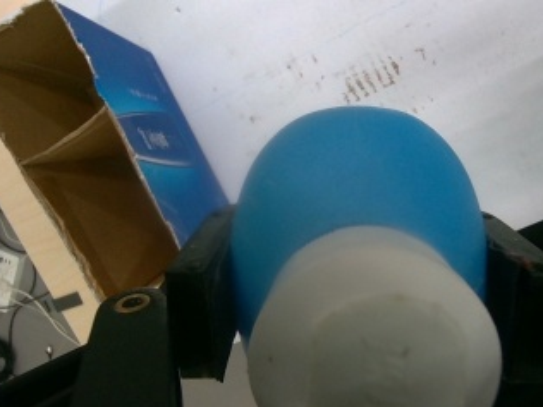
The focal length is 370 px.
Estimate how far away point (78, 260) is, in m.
0.326
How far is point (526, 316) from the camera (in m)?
0.072
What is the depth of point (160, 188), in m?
0.329
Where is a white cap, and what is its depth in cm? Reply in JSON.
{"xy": [375, 339], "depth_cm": 5.2}
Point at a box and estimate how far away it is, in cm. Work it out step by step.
Pixel: (71, 88)
Endpoints: (24, 180), (173, 97)
Span in the image = √((173 − 24)² + (180 − 97)²) = 171 px
True span ≈ 17.7 cm
Depth = focal length × true span / span in the image = 370 × 17.7 / 171 = 38.3 cm
